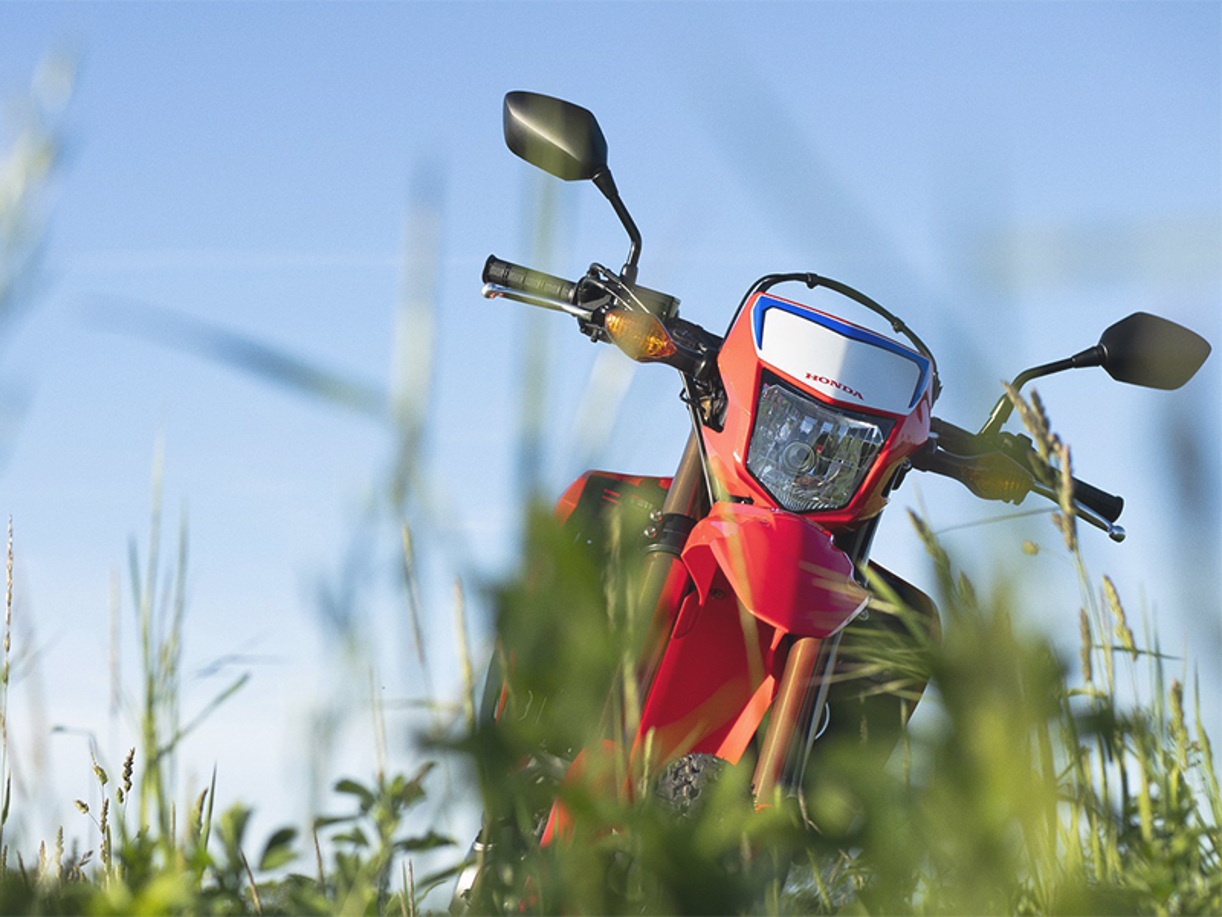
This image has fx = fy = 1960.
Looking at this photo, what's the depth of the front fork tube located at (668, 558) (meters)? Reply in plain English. It's about 2.41 metres away.
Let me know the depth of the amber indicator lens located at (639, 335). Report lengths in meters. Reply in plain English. Estimated at 2.40 metres.
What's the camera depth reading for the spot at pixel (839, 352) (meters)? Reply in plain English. Close to 2.44 metres.
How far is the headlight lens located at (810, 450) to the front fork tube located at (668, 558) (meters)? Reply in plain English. Just about 0.22 metres.
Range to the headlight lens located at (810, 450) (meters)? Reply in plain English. It's about 2.42 metres away.
